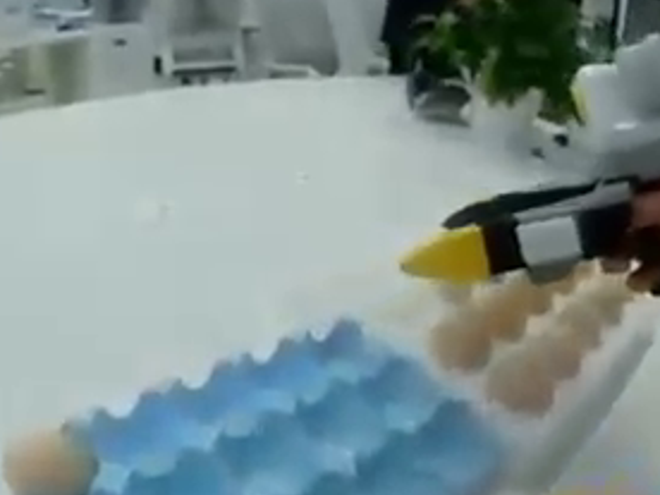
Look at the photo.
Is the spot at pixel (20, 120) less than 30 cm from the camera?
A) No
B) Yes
A) No
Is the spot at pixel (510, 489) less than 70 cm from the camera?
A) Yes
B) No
A) Yes
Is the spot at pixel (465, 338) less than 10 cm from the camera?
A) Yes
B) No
B) No
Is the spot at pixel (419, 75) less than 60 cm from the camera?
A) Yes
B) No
B) No
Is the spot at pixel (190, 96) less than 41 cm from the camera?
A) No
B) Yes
A) No
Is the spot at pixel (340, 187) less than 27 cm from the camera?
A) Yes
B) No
B) No
